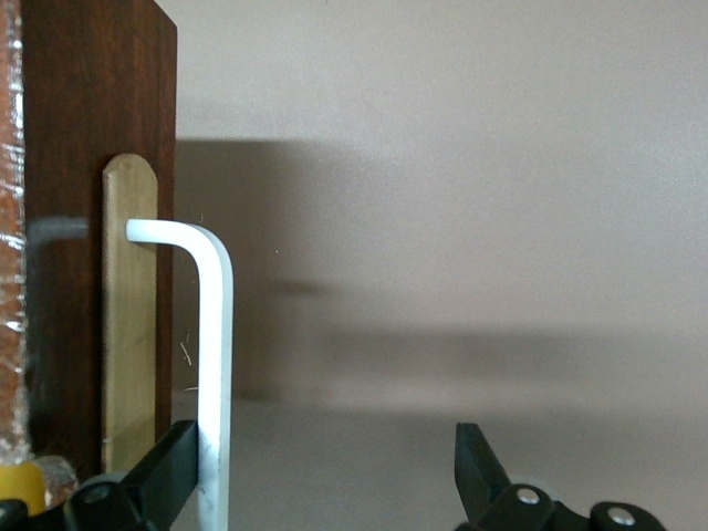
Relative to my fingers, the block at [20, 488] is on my left.
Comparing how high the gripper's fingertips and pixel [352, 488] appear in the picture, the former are higher.
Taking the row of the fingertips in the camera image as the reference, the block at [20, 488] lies below it.
